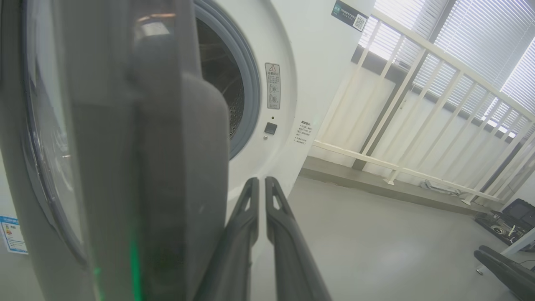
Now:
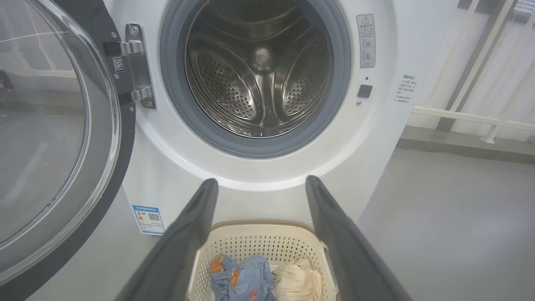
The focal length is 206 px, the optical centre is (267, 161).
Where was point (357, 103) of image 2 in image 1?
[264, 138]
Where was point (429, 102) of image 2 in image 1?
[347, 144]
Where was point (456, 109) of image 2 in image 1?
[366, 153]
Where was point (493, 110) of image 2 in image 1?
[394, 158]
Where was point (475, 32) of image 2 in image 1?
[384, 94]
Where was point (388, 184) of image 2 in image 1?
[305, 214]
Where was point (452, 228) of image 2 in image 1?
[352, 256]
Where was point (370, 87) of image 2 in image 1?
[275, 125]
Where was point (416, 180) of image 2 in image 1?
[329, 211]
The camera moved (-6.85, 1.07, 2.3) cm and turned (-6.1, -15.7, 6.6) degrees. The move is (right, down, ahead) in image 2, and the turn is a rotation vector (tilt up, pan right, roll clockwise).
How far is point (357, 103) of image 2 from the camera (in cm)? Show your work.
Match in image 1: (264, 138)
Lens distortion: small
With the camera's turn undone = (264, 138) rotated by (6.1, 15.7, -6.6) degrees = (318, 111)
Parallax in x = 318 - 357 = -39 px
Pixels from centre = 318 - 267 = 51 px
Depth = (focal length × move right - pixels from centre × move ahead) / parallax = (206 × (-6.85) - 51 × 2.3) / (-39) = (-1411.1 - 117.3) / (-39) = -1528.4 / (-39) = 39.2 cm
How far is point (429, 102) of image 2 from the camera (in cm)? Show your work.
Match in image 1: (347, 144)
Lens distortion: small
With the camera's turn undone = (347, 144) rotated by (6.1, 15.7, -6.6) degrees = (420, 102)
Parallax in x = 420 - 429 = -9 px, too small to triangulate
Depth ≈ 129.7 cm
